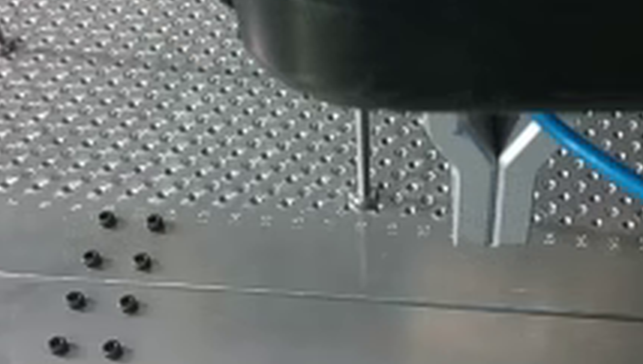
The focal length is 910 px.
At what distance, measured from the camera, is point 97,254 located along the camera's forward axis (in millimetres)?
575

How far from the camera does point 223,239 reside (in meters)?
0.579

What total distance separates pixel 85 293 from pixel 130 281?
26 millimetres

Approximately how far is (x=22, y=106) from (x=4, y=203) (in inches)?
3.48

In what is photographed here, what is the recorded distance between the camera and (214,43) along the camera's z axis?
701mm

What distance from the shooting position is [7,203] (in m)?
0.607

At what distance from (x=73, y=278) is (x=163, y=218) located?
6.5 cm

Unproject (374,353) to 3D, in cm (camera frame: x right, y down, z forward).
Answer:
(3.0, 9.7, 51.9)

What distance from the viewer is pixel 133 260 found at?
1.877 ft

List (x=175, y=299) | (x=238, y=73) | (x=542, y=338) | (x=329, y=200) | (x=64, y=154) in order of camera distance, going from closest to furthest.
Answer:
(x=542, y=338) < (x=175, y=299) < (x=329, y=200) < (x=64, y=154) < (x=238, y=73)

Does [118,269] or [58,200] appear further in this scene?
[58,200]

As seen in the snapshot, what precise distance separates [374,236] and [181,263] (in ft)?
0.388

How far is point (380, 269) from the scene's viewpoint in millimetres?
558

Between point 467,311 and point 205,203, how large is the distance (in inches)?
7.22

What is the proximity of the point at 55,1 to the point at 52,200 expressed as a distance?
20.7 centimetres

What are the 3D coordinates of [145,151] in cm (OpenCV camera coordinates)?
(-11.7, -2.0, 63.3)

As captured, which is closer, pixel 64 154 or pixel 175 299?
pixel 175 299

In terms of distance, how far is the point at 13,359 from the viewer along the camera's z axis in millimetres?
531

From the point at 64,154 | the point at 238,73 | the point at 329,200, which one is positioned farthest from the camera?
the point at 238,73

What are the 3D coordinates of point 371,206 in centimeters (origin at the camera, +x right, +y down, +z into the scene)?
(3.2, 1.6, 59.0)

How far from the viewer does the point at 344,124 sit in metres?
0.638

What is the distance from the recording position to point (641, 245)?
555mm

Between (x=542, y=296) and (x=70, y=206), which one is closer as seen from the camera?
(x=542, y=296)
